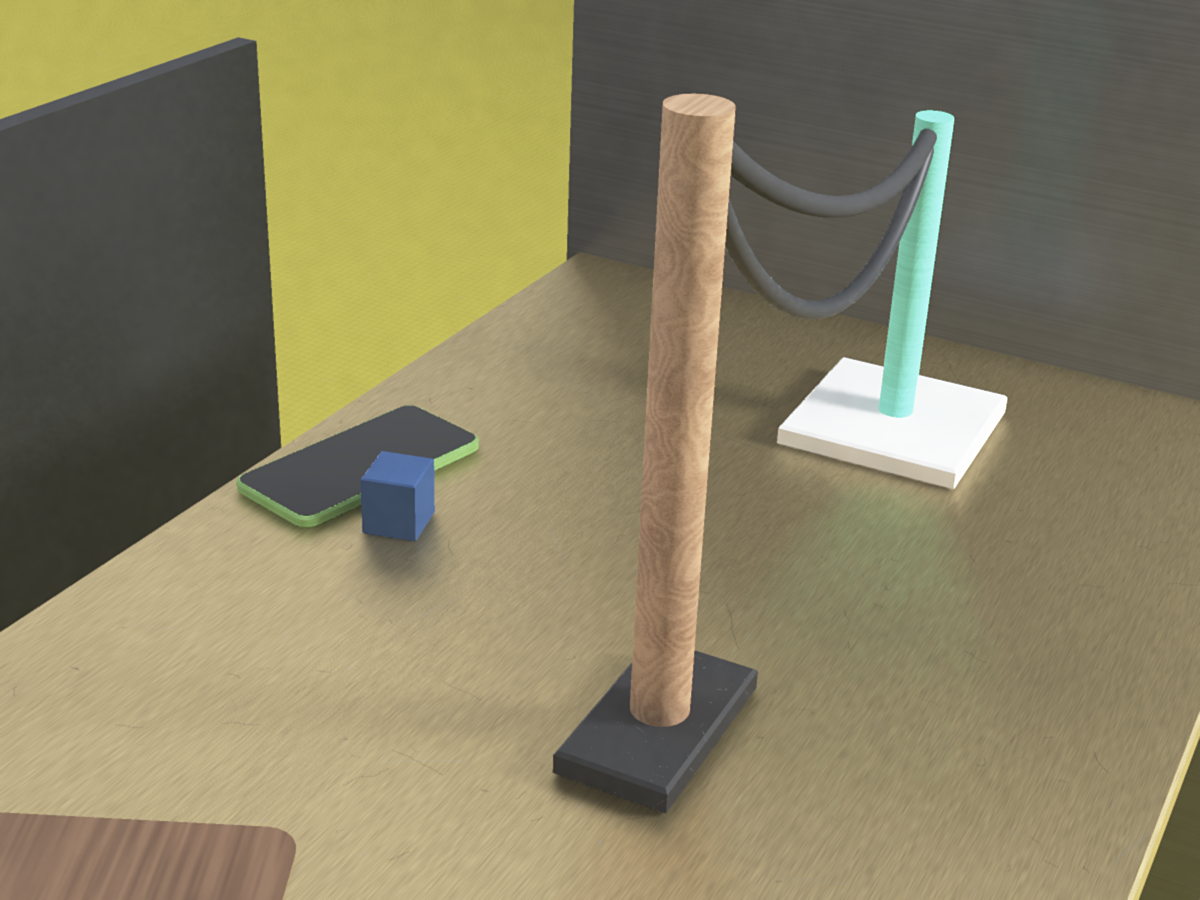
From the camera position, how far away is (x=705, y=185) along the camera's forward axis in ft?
2.297

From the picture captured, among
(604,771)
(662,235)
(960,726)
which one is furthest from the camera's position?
(960,726)

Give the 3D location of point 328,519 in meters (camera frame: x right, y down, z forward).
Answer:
(-0.161, 0.041, 1.016)

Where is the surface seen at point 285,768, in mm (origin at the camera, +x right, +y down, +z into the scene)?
(-150, 152, 818)

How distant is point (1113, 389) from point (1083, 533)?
211 mm

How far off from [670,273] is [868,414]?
44.0cm

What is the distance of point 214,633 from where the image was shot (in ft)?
2.996

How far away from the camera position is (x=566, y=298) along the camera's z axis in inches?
51.90

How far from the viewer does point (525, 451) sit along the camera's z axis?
110.2 cm

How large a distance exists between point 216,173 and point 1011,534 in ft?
2.626

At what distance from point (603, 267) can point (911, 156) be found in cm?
40.3

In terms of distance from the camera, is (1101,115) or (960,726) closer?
(960,726)

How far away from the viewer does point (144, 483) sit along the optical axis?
1518mm

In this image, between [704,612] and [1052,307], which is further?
[1052,307]

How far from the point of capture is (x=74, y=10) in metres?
4.387

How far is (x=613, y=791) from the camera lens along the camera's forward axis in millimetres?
806

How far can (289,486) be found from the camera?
40.78 inches
